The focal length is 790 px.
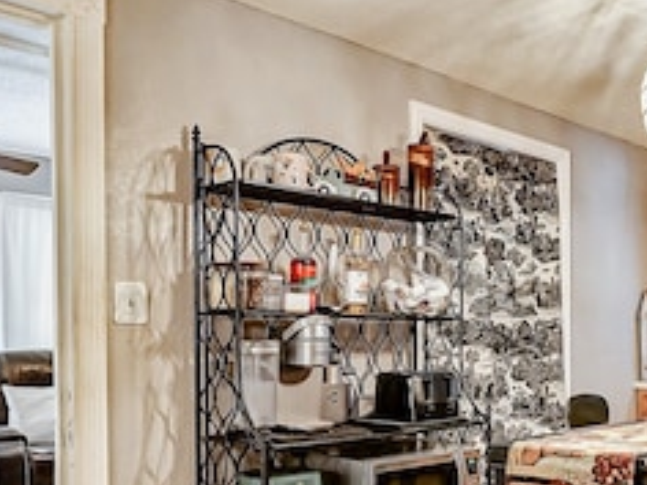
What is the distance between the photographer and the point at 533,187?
395 centimetres

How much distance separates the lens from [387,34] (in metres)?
3.20

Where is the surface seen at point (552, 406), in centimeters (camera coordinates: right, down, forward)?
(119, 86, 391)

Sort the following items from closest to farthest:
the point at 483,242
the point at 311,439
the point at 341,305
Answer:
1. the point at 311,439
2. the point at 341,305
3. the point at 483,242

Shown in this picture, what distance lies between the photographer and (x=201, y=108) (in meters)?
2.91

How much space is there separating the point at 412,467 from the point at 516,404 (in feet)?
4.45

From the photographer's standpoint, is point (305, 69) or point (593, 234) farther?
point (593, 234)

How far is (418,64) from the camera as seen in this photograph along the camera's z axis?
3500mm

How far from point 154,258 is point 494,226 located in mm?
1682

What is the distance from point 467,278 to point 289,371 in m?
1.05

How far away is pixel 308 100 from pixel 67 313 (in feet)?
3.86

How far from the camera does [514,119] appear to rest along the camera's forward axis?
12.8 feet

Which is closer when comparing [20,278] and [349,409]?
[349,409]

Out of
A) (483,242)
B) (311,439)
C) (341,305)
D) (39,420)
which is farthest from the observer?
(39,420)

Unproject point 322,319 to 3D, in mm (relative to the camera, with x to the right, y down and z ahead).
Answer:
(14, 264, 2742)

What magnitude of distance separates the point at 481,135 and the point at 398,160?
1.83ft

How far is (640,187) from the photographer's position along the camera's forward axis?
4583 mm

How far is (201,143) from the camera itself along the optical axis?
2.80 metres

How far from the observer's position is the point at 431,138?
358cm

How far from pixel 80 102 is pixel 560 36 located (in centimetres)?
171

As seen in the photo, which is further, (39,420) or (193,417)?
(39,420)

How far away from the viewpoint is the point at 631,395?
171 inches

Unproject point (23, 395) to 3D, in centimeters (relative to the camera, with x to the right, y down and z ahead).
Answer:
(-188, 105, 582)
